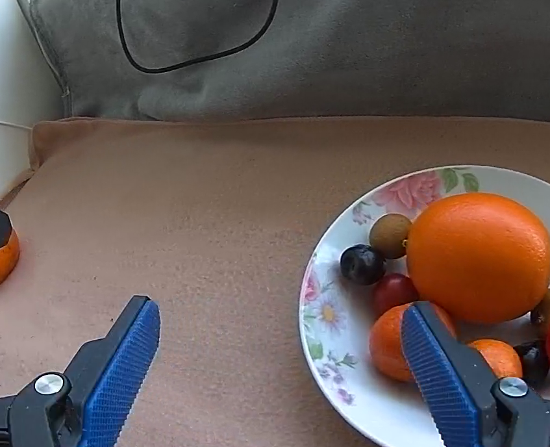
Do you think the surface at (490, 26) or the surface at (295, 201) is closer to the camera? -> The surface at (490, 26)
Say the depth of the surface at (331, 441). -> 6.7 in
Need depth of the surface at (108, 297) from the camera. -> 10.8 in
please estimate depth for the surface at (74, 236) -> 13.1 in
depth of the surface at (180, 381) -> 8.5 in
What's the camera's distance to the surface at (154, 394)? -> 8.3 in
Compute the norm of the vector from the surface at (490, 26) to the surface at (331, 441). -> 10.5 in
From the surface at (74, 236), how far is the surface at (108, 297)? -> 3.8 in
